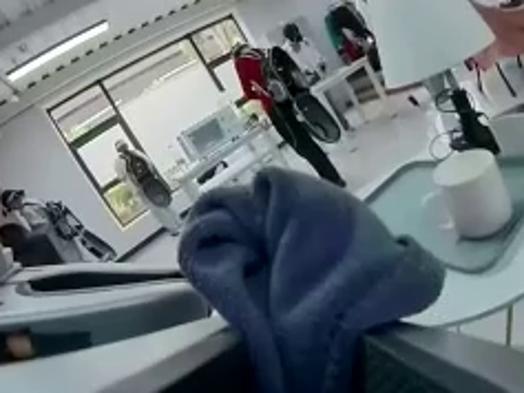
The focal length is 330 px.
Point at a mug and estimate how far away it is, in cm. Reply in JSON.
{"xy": [469, 179], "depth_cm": 37.0}
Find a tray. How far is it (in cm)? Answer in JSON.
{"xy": [401, 199], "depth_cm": 61.2}
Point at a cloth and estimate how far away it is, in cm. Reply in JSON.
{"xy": [286, 255], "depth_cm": 9.5}
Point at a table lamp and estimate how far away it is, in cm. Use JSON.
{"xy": [425, 23], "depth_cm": 49.0}
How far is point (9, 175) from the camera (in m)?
3.77
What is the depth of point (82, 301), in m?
0.11
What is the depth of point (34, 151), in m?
3.95
